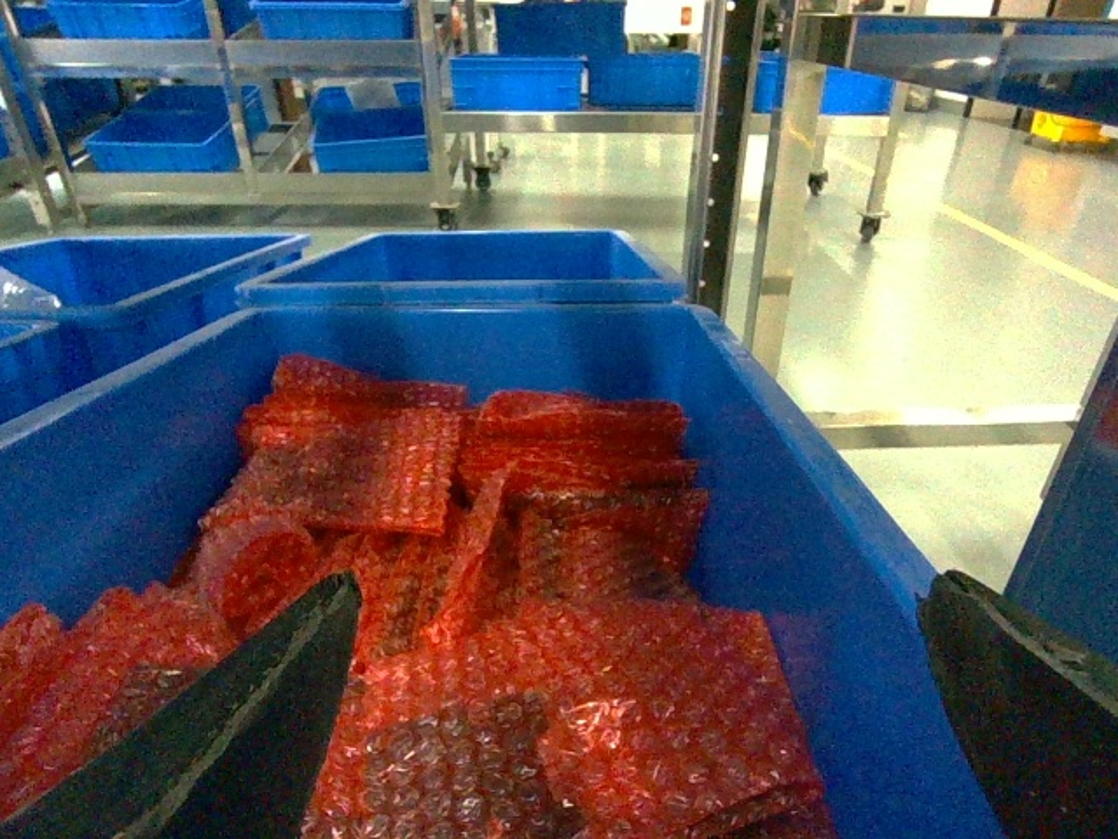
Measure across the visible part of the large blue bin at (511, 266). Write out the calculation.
Actual size ≈ 34.8 cm
Opposite edges: (276, 269), (667, 265)
Apparent size = √((667 − 276)² + (269 − 265)²) = 391 px
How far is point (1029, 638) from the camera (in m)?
0.084
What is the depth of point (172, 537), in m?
0.385
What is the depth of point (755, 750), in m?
0.218
